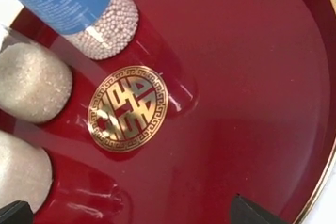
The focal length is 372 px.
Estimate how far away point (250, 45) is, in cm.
24.6
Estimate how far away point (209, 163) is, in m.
0.24
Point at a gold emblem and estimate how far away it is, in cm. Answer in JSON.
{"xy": [131, 110], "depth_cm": 27.9}
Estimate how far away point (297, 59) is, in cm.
22.7
